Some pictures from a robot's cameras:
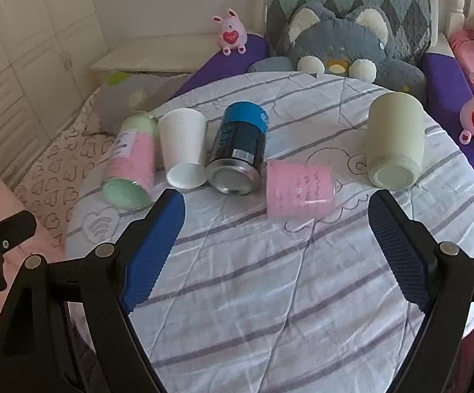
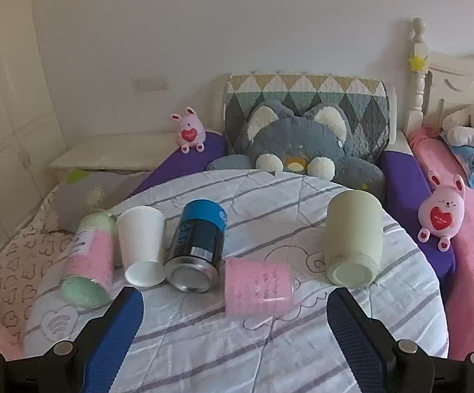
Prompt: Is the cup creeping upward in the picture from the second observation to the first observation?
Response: yes

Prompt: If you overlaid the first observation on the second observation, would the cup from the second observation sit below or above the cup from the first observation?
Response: below

